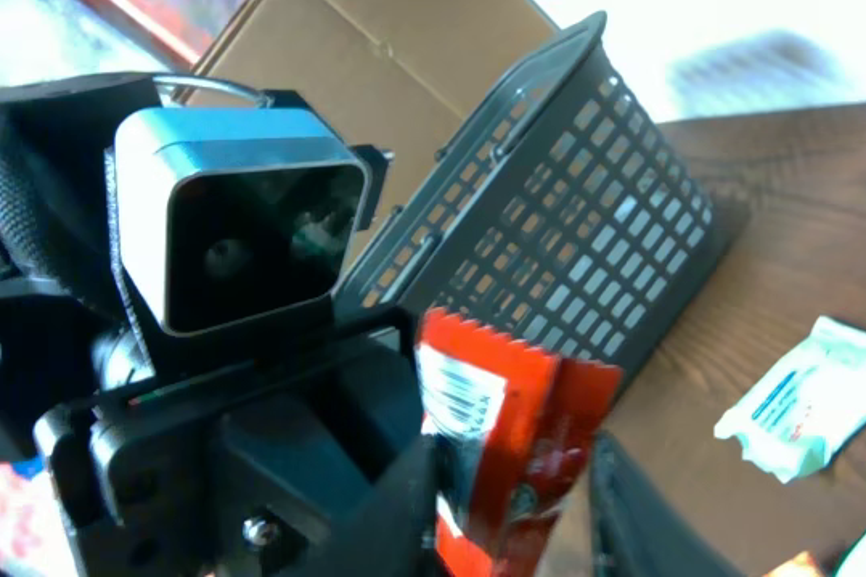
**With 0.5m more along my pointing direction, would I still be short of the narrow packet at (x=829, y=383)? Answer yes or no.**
no

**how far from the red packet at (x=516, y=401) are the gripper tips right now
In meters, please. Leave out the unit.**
0.02

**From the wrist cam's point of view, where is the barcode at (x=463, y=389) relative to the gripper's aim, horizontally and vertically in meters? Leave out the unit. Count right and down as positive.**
-0.01, -0.02

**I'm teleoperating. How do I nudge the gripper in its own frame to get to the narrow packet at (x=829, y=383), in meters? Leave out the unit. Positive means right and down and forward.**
+0.23, +0.14, +0.24

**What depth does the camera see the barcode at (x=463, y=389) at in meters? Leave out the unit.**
0.09

